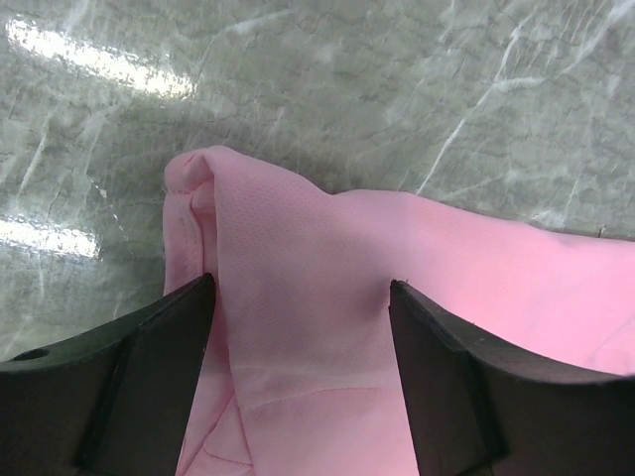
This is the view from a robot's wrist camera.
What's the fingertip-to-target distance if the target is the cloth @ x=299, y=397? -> 54 mm in a straight line.
